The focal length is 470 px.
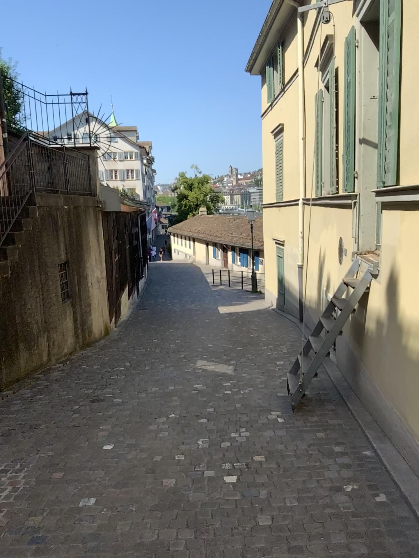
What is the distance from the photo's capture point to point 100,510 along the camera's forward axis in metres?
2.83

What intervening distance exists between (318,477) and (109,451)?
168 cm

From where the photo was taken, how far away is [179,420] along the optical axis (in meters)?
4.38

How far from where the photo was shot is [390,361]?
11.6ft

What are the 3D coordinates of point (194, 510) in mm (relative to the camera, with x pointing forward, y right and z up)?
(2771, -96, -1387)

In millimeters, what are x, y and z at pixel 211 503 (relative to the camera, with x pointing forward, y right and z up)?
(2838, 8, -1380)

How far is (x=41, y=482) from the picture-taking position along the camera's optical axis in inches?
130

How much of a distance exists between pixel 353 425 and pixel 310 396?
33.1 inches

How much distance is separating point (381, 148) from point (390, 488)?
2383 millimetres

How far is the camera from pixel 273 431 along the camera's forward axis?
3.97 metres

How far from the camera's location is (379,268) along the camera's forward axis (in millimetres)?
3783

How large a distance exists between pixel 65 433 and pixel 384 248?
3.22 m

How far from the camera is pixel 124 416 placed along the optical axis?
181 inches

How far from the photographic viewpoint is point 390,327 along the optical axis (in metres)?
3.52

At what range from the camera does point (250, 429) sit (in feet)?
13.3

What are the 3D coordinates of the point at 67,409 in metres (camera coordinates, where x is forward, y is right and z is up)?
(4.96, -1.52, -1.41)
